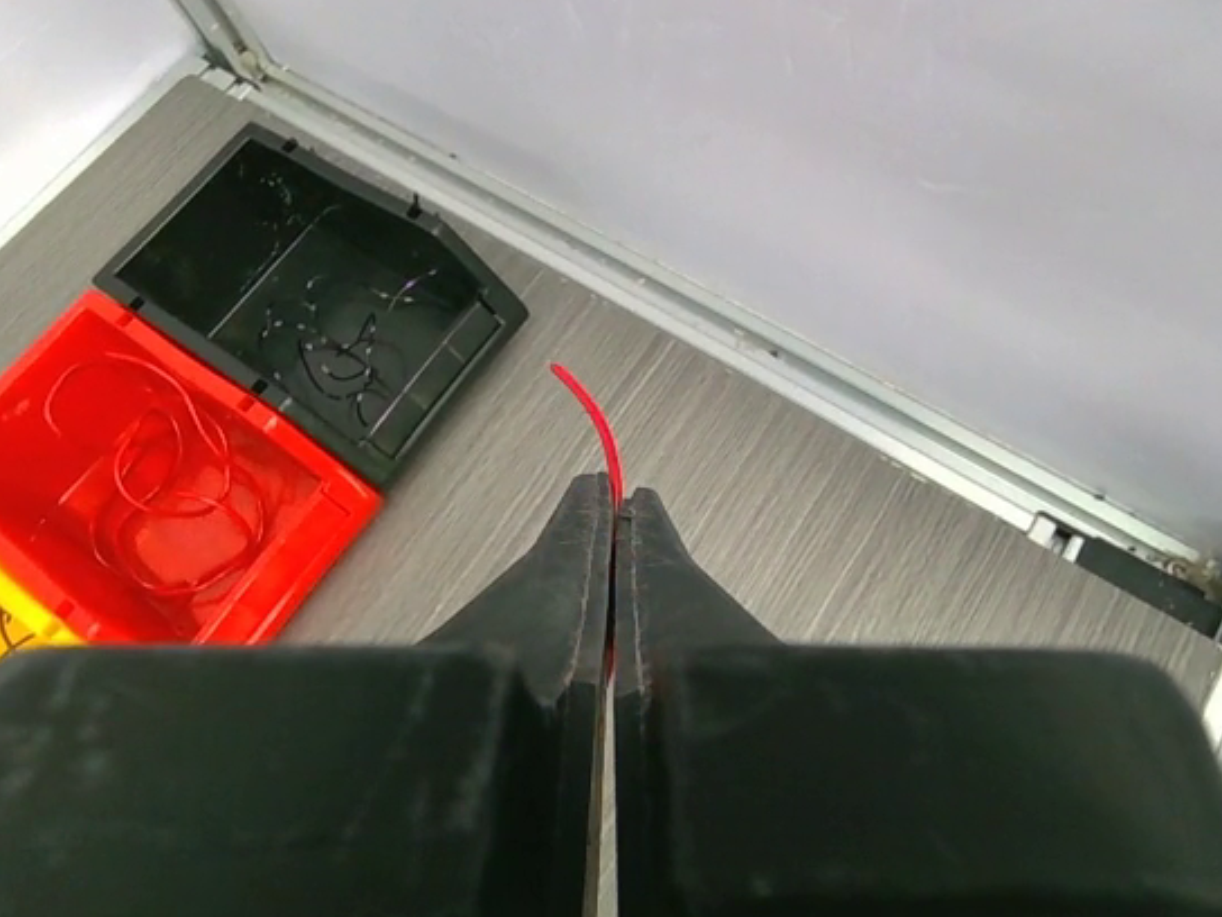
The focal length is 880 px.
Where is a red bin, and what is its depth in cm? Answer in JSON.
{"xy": [140, 493], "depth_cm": 46.7}
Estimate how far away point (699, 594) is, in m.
0.096
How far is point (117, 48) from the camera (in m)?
0.592
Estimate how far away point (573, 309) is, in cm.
48.6
